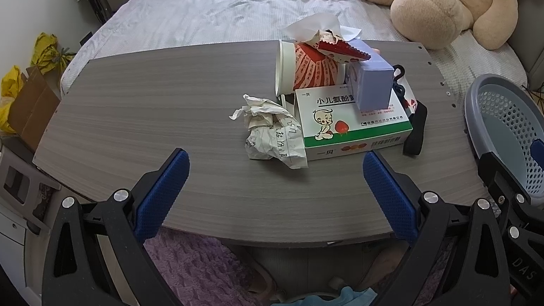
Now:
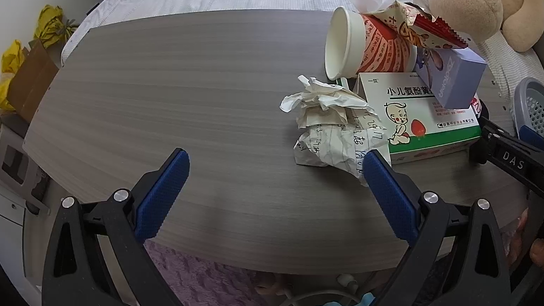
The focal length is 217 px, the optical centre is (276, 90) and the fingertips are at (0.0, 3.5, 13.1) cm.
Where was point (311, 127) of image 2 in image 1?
[251, 128]
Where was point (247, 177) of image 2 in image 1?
[215, 170]
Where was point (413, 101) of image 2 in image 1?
[339, 107]
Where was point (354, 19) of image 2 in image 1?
[285, 49]
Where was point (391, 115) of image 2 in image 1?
[318, 118]
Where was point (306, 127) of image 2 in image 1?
[249, 130]
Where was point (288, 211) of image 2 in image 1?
[242, 192]
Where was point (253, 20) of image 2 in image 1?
[226, 51]
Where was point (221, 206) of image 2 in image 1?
[197, 190]
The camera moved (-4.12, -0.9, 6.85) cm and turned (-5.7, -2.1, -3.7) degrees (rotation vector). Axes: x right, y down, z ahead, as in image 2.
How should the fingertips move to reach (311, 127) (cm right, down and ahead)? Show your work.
Match in image 1: (251, 128)
Lens distortion: small
Corrected for the turn = (251, 128) rotated by (5.7, 2.1, 3.7) degrees = (258, 105)
Parallax in x = 258 − 311 = -53 px
Pixels from centre = 258 − 276 = -18 px
Depth = (focal length × move right − pixels from centre × move ahead) ÷ parallax = (217 × (-4.12) − (-18) × 6.85) ÷ (-53) = (-894.04 − (-123.3)) ÷ (-53) = -770.74 ÷ (-53) = 14.5 cm
Right of the camera = (x − centre x) × depth ÷ focal length = (311 − 276) × 14.5 ÷ 217 = 2.3 cm
Down from the camera = (y − centre y) × depth ÷ focal length = (127 − 90) × 14.5 ÷ 217 = 2.5 cm
From the fingertips = (right, down, depth) − fingertips = (2.3, 2.5, 14.5) − (0.0, 3.5, 13.1) = (2.3, -1.0, 1.4) cm
Is that point where the fingertips would close? no
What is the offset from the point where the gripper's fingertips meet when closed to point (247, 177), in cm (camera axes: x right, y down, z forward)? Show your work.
Match in image 1: (215, 170)
Lens distortion: small
Corrected for the turn = (215, 170) rotated by (5.7, 2.1, 3.7) degrees = (221, 142)
Parallax in y = 142 − 177 = -35 px
Pixels from centre = 142 − 90 = 52 px
Depth = (focal length × move down − pixels from centre × move ahead) ÷ parallax = (217 × (-0.9) − 52 × 6.85) ÷ (-35) = (-195.3 − 356.2) ÷ (-35) = -551.5 ÷ (-35) = 15.8 cm
Right of the camera ≈ -2.3 cm
Down from the camera ≈ 6.8 cm
From the fingertips = (right, down, depth) − fingertips = (-2.3, 6.8, 15.8) − (0.0, 3.5, 13.1) = (-2.3, 3.3, 2.7) cm
Is that point where the fingertips would close? no
